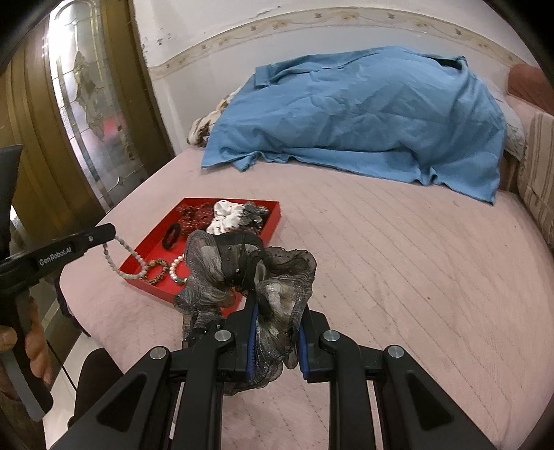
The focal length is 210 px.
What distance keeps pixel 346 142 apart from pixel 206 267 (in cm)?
54.5

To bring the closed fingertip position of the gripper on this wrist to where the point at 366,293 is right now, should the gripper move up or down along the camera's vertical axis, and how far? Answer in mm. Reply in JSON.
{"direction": "down", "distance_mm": 38}

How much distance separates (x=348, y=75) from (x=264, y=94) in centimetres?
32.6

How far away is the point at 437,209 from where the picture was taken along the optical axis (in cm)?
35.5

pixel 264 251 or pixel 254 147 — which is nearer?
pixel 264 251

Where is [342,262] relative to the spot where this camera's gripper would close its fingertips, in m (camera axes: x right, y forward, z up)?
(0.103, 0.180, 0.000)

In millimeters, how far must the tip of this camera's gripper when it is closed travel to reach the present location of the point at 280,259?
27

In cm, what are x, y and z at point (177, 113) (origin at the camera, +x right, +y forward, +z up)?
(-60.8, 107.5, 79.3)

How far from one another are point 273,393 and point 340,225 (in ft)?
0.954

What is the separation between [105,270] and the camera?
1.204 ft

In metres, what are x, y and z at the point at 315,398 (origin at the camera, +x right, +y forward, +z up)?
(0.044, 0.171, -0.166)

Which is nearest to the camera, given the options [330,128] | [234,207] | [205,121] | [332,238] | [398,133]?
[332,238]

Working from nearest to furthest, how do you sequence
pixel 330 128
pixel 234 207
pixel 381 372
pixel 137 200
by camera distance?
pixel 381 372
pixel 234 207
pixel 330 128
pixel 137 200

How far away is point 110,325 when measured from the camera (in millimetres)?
265

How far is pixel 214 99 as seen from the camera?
933mm

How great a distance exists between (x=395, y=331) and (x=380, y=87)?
559 millimetres

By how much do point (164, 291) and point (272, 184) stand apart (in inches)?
14.30

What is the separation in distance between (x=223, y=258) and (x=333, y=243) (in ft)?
0.829

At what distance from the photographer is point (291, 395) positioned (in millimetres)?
178

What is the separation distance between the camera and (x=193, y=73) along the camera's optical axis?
0.846 metres

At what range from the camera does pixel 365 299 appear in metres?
0.255

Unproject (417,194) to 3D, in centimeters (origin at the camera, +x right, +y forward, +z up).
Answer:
(33.7, 40.4, 10.4)

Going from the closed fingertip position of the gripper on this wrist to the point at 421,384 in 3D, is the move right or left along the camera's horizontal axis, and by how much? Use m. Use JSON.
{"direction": "right", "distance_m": 0.049}

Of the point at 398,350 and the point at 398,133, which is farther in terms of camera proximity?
the point at 398,133

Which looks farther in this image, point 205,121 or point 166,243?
point 205,121

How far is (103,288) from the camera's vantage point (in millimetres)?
328

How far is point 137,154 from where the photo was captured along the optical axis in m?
0.971
